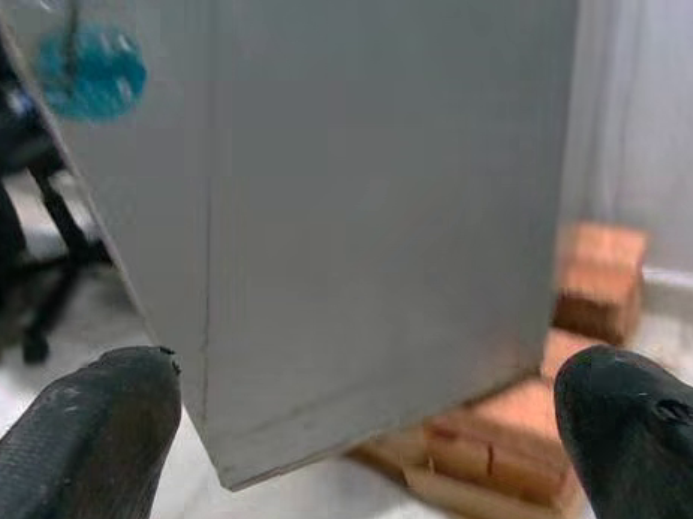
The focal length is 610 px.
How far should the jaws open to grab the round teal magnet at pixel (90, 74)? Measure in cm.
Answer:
about 6.4 cm
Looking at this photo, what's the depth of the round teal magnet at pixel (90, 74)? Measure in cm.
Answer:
about 37.1 cm
